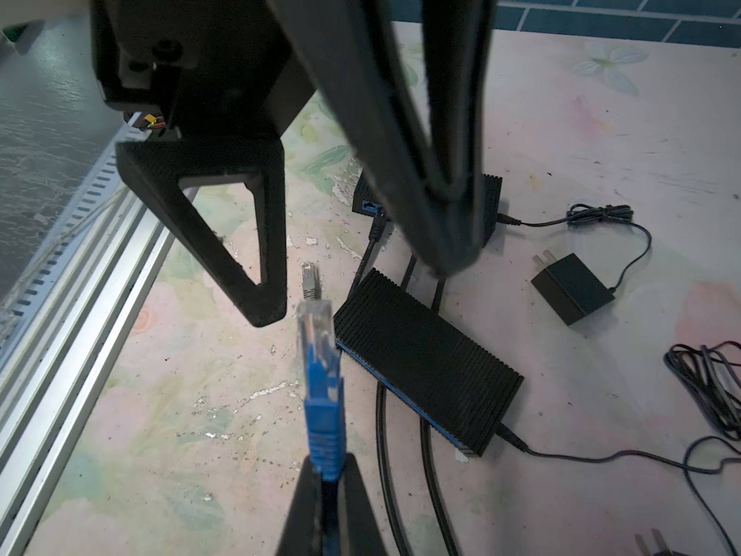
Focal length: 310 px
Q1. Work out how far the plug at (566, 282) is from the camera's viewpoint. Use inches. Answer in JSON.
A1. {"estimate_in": 10.7}

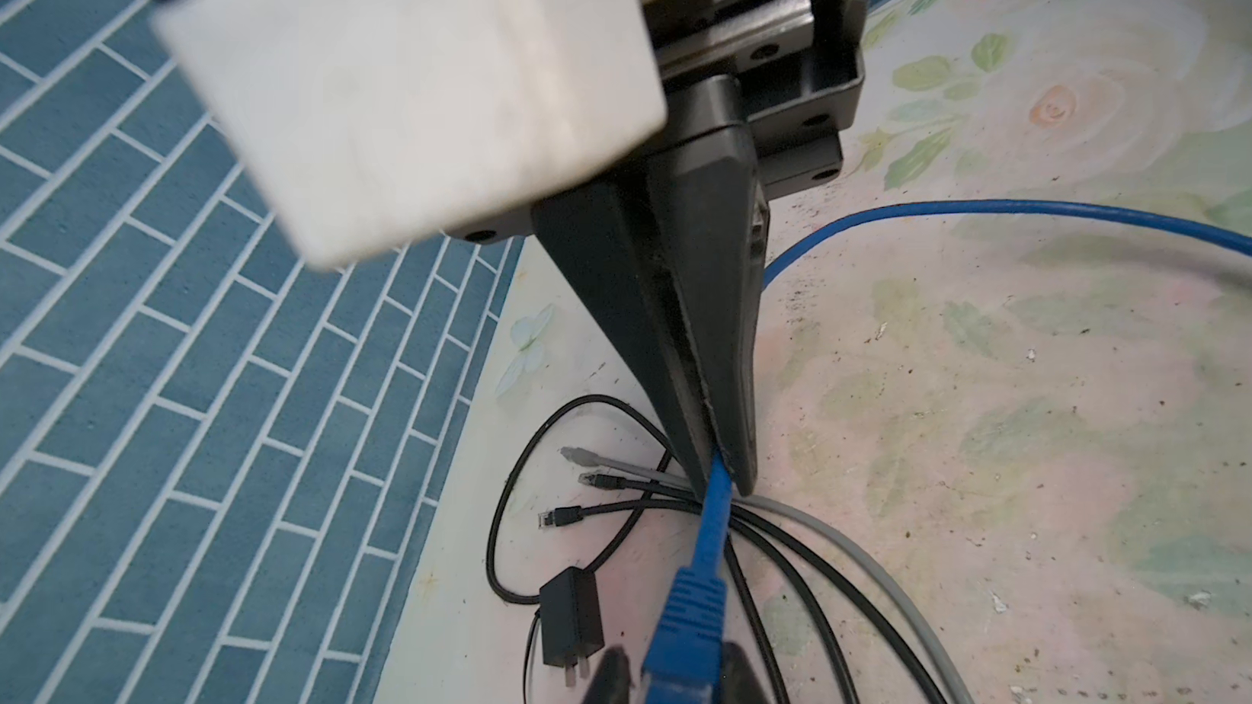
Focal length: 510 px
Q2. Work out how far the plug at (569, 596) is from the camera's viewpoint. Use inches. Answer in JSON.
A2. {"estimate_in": 13.6}

